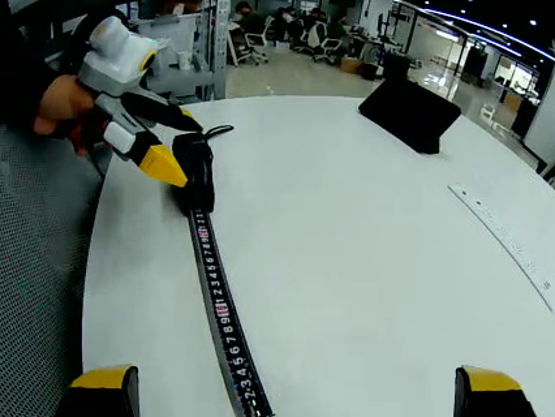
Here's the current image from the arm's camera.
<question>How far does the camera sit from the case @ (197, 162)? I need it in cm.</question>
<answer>30.3 centimeters</answer>
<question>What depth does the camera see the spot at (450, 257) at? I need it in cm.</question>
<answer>31.3 centimeters</answer>
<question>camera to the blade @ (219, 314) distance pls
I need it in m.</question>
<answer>0.222 meters</answer>
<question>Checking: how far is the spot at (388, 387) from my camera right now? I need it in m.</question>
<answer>0.189 meters</answer>
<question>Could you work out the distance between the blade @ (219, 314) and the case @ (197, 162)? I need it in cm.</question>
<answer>17.0 centimeters</answer>
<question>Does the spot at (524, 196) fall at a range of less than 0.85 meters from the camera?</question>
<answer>yes</answer>
